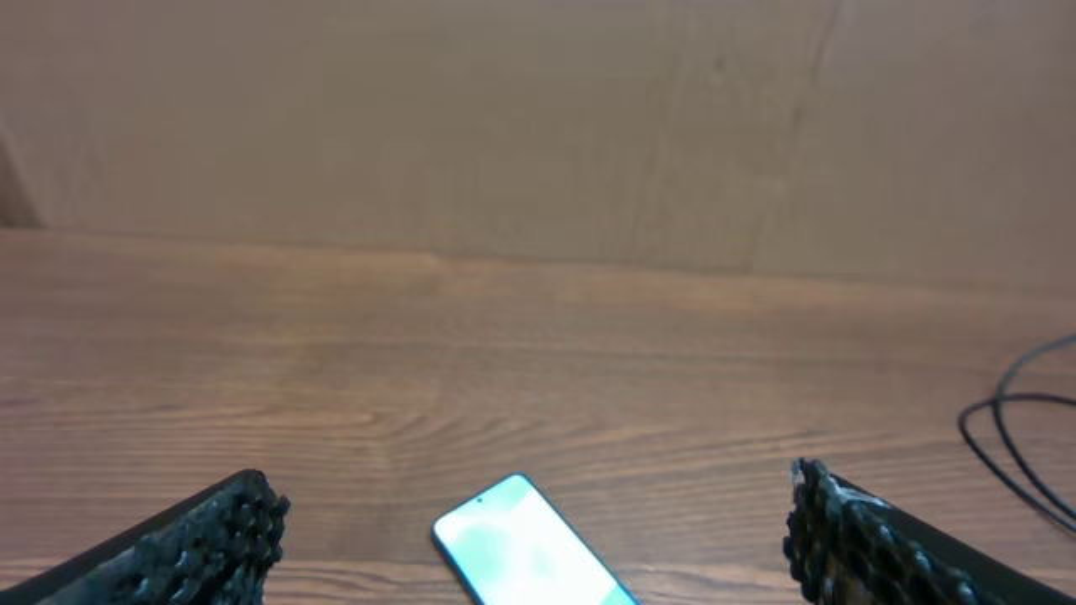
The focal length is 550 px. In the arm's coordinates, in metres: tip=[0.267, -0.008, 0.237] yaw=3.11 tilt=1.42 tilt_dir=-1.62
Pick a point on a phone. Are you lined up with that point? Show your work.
Phone: pixel (516, 553)
Where the gripper would land if it went straight down: below the image
Error right in the image: about 0.016 m
Error up in the image: about 0.131 m
Image right, in the arm's axes = (cos(yaw), sin(yaw)) = (cos(3.11), sin(3.11)) = (-1.000, 0.032)
Image up, in the arm's axes = (-sin(yaw), cos(yaw)) = (-0.032, -1.000)
Move = error right * image right + error up * image up = 0.016 * (-1.000, 0.032) + 0.131 * (-0.032, -1.000) = (-0.020, -0.130) m
New position = tip + move = (0.267, -0.008) + (-0.020, -0.130) = (0.247, -0.138) m
Length of the move = sqrt((-0.020)^2 + (-0.130)^2) = 0.132 m
Lined up (within 0.02 m)? 0.132 >= 0.02, so no
